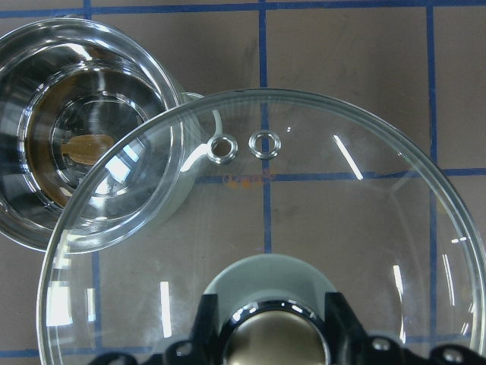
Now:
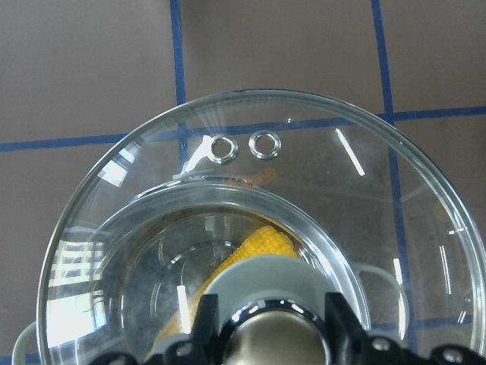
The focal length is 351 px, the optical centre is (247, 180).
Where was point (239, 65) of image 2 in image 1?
out of view
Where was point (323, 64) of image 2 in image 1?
out of view
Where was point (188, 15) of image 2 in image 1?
out of view
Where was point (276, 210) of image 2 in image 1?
[120, 43]
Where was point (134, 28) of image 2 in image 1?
out of view
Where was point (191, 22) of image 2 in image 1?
out of view
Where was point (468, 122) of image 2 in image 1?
[330, 13]
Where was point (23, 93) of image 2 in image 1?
out of view
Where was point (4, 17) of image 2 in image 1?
out of view
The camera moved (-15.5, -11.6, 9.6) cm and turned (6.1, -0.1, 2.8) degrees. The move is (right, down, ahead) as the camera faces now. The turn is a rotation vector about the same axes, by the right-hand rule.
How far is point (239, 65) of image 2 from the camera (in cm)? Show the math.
Same point in image 1: out of view, so can't triangulate
Depth by eye ≈ 41.6 cm
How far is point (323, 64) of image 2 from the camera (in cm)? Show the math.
Same point in image 1: out of view, so can't triangulate
Depth by eye ≈ 41.7 cm
